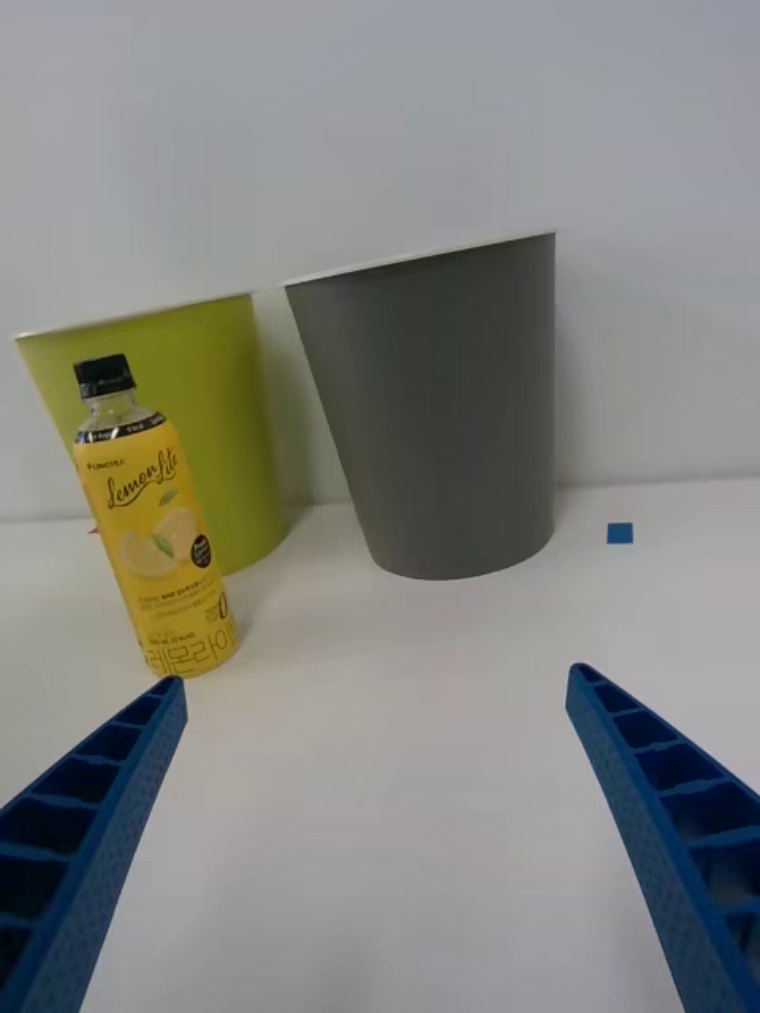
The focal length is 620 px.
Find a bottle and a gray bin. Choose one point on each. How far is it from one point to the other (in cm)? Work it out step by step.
Bottle: pixel (135, 477), depth ≈ 35.6 cm
Gray bin: pixel (439, 405), depth ≈ 41.5 cm
Offset in the image plane ≈ 18.7 cm
Depth offset = 41.5 − 35.6 = 5.9 cm
Distance = √(offset in the image plane² + depth offset²) = √(18.7² + 5.9²) = 19.6 cm
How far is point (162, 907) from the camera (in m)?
0.255
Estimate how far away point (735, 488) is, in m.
0.531
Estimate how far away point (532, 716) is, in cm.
32.0
